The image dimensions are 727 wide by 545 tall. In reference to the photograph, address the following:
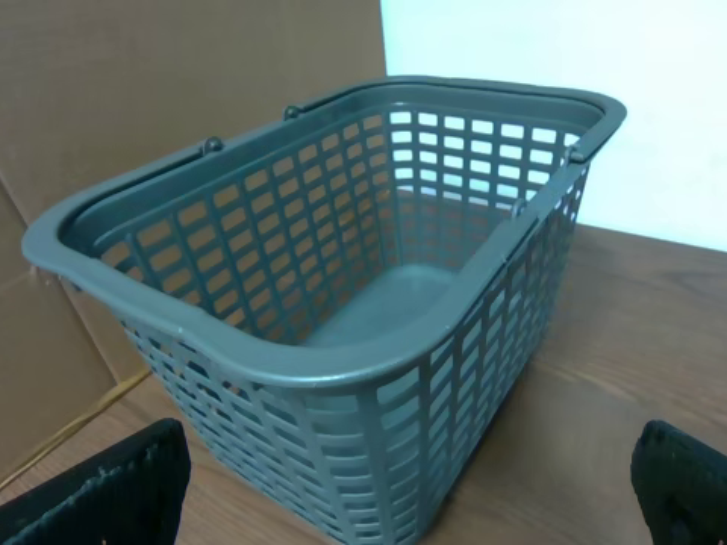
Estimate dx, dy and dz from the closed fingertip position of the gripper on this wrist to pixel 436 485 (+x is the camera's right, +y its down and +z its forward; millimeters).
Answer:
(49, 130, 279)

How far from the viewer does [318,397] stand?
0.244 m

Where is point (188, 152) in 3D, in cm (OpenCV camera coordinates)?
(-14.3, -9.9, 41.9)

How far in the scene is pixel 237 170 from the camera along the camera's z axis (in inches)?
17.63

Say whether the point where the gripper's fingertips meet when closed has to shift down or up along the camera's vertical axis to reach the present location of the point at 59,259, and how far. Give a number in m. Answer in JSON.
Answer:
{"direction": "up", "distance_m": 0.041}

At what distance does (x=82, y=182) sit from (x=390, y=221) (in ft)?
1.144

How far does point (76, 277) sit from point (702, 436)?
53.0 centimetres

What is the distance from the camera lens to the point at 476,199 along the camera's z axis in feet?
1.926

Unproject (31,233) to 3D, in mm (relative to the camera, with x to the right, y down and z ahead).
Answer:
(-204, -24, 320)

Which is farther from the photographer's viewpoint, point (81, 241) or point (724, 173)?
point (724, 173)

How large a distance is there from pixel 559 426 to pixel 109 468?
484mm

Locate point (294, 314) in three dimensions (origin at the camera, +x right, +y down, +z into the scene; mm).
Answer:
(-77, 47, 568)

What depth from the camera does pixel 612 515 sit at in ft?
1.309

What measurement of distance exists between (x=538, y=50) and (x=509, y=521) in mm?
617

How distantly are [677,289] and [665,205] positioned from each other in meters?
0.147

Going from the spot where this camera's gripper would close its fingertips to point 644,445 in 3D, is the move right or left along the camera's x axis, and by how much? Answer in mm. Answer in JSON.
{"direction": "right", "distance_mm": 44}

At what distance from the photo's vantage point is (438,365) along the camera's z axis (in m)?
0.260

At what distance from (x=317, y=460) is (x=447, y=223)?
1.349 ft

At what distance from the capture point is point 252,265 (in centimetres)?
49.7

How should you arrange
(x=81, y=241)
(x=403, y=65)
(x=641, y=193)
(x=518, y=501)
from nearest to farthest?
(x=81, y=241), (x=518, y=501), (x=641, y=193), (x=403, y=65)

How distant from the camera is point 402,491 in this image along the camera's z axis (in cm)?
31.9

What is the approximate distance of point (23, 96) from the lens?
435mm

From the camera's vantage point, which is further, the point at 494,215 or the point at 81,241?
the point at 494,215

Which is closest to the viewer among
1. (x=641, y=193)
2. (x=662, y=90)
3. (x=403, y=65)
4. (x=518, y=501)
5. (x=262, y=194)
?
(x=518, y=501)

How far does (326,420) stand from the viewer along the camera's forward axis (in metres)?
0.242

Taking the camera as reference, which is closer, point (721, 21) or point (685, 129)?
point (721, 21)

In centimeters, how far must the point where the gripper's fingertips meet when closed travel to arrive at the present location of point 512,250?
17.9
